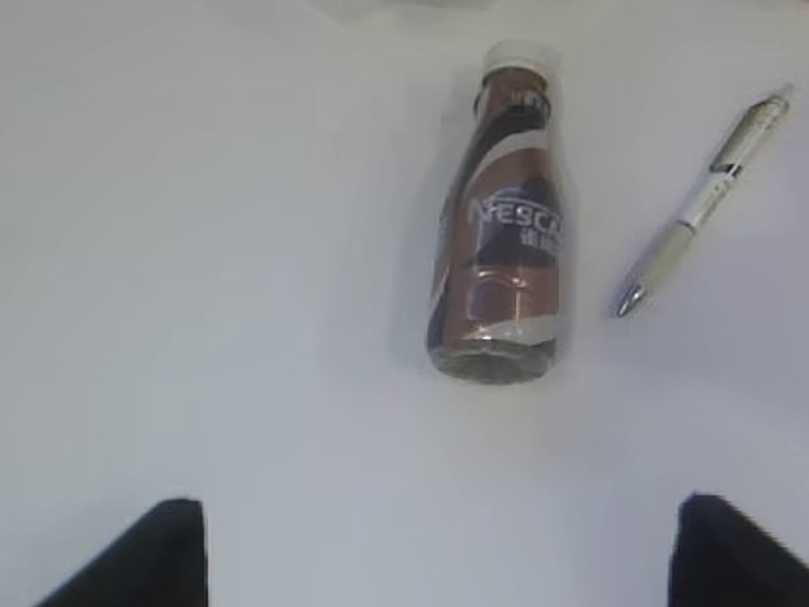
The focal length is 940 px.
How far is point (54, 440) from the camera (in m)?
0.459
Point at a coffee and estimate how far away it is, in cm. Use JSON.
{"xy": [505, 222], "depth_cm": 41.1}
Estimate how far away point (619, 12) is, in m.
0.507
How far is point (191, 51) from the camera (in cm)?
52.6
